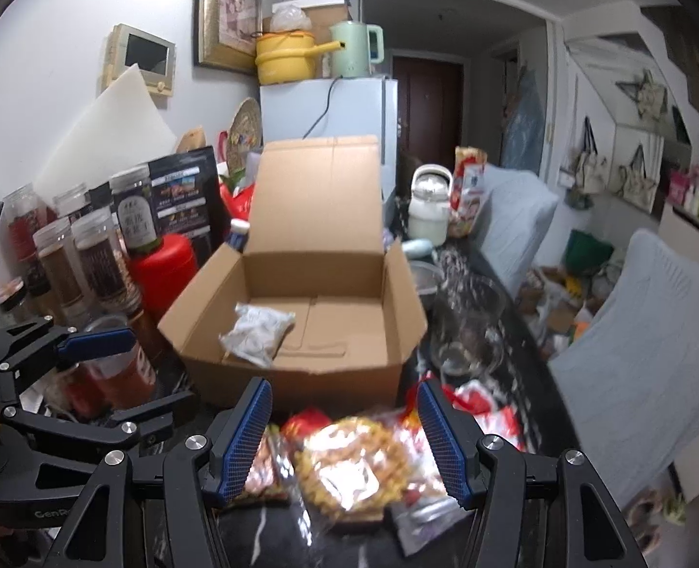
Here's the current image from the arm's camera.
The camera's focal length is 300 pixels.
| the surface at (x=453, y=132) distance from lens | 3.347 meters |
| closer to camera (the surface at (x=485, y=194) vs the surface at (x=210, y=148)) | The surface at (x=210, y=148) |
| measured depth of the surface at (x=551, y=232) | 1.754 meters |
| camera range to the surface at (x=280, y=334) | 0.399 meters |
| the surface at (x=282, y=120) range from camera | 0.978 meters |
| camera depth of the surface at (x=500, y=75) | 2.249 meters |
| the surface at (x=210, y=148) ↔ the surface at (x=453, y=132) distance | 3.762 meters |
